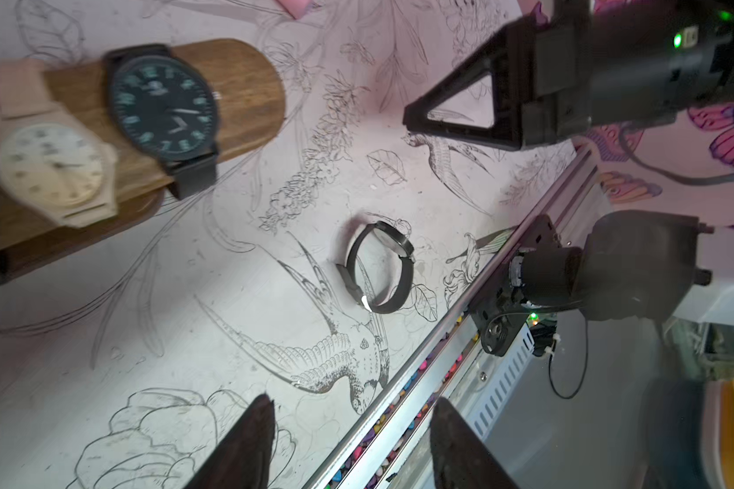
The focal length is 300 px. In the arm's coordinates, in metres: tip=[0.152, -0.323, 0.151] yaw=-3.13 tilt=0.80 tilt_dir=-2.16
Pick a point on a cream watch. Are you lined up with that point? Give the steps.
Cream watch: pixel (53, 170)
Going straight down, the gripper lands at: (257, 349)
Error right in the picture ≈ -0.093 m
Error up in the picture ≈ 0.076 m
Picture right, in the arm's axes = (cos(yaw), sin(yaw)) = (cos(-3.13), sin(-3.13)) = (-1.000, -0.012)
Picture up, in the arm's axes = (-sin(yaw), cos(yaw)) = (0.012, -1.000)
Move = error right × picture right + error up × picture up = -0.093 × (-1.000, -0.012) + 0.076 × (0.012, -1.000) = (0.094, -0.075) m
Goal = tip + move = (0.152, -0.323) + (0.094, -0.075) = (0.246, -0.398) m
Length of the move = √(0.094² + (-0.075)²) = 0.120 m
Lined up (within 0.02 m)? 0.120 ≥ 0.02, so no
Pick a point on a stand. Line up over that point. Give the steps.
Stand: pixel (238, 93)
Going straight down, the gripper lands at: (257, 349)
Error right in the picture ≈ -0.034 m
Error up in the picture ≈ 0.127 m
Picture right, in the arm's axes = (cos(yaw), sin(yaw)) = (cos(-3.13), sin(-3.13)) = (-1.000, -0.012)
Picture up, in the arm's axes = (-sin(yaw), cos(yaw)) = (0.012, -1.000)
Move = error right × picture right + error up × picture up = -0.034 × (-1.000, -0.012) + 0.127 × (0.012, -1.000) = (0.036, -0.127) m
Goal = tip + move = (0.152, -0.323) + (0.036, -0.127) = (0.188, -0.450) m
Length of the move = √(0.036² + (-0.127)²) = 0.132 m
Already lined up (within 0.02 m)? 0.132 ≥ 0.02, so no
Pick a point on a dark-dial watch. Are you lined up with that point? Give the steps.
Dark-dial watch: pixel (163, 111)
Going straight down, the gripper lands at: (257, 349)
Error right in the picture ≈ -0.063 m
Error up in the picture ≈ 0.106 m
Picture right, in the arm's axes = (cos(yaw), sin(yaw)) = (cos(-3.13), sin(-3.13)) = (-1.000, -0.012)
Picture up, in the arm's axes = (-sin(yaw), cos(yaw)) = (0.012, -1.000)
Move = error right × picture right + error up × picture up = -0.063 × (-1.000, -0.012) + 0.106 × (0.012, -1.000) = (0.064, -0.105) m
Goal = tip + move = (0.152, -0.323) + (0.064, -0.105) = (0.216, -0.428) m
Length of the move = √(0.064² + (-0.105)²) = 0.123 m
Lined up (within 0.02 m)? 0.123 ≥ 0.02, so no
